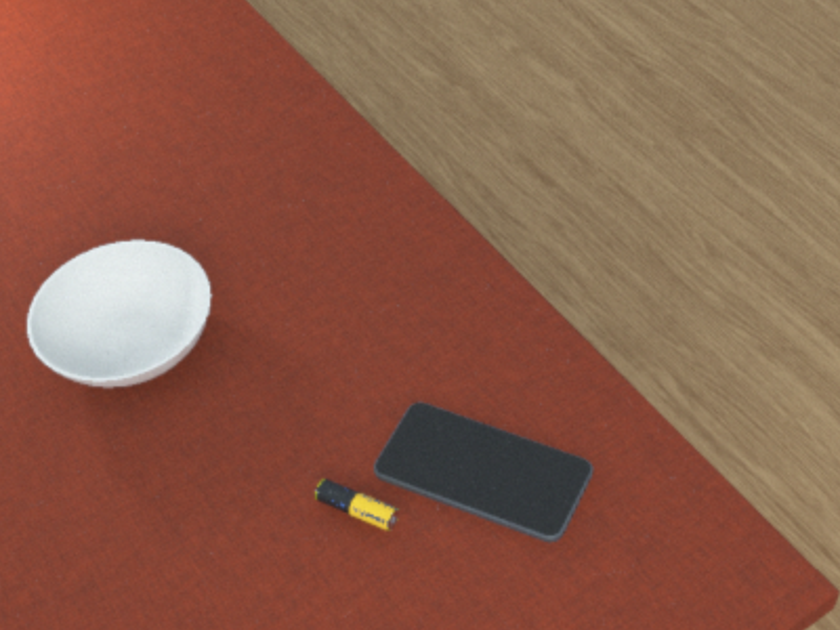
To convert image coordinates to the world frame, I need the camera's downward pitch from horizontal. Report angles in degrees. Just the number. 49
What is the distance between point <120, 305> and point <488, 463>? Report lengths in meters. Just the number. 0.369
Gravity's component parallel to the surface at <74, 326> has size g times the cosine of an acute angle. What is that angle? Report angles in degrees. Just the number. 51
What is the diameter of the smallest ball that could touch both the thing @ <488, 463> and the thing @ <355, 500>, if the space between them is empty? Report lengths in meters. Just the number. 0.022
